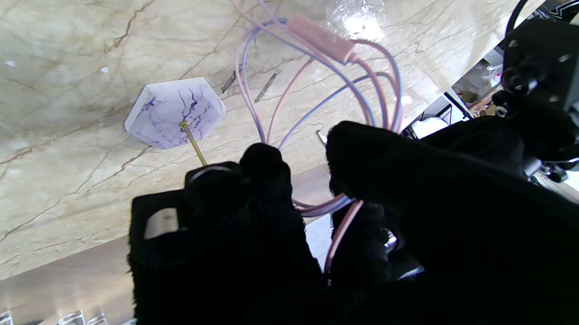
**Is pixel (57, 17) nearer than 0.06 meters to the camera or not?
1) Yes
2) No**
2

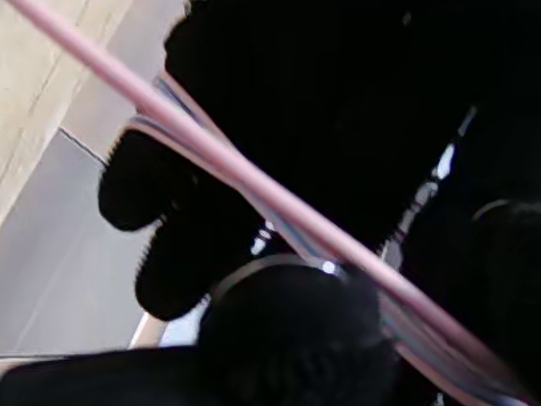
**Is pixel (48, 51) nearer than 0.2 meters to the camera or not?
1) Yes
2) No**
2

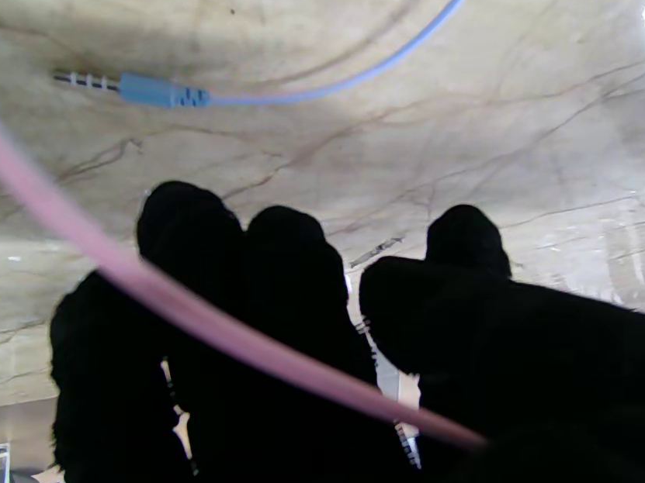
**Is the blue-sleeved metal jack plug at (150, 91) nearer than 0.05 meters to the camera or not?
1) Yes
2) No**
2

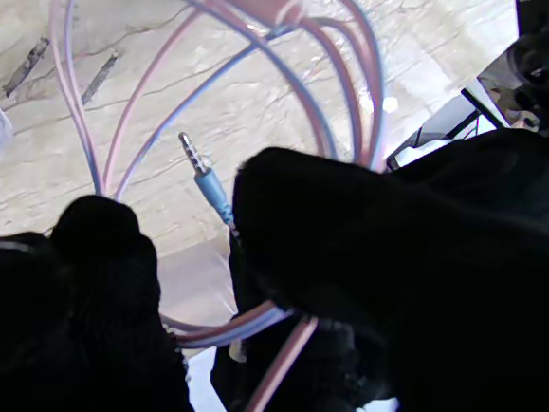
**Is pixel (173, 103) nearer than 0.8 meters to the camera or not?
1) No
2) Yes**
2

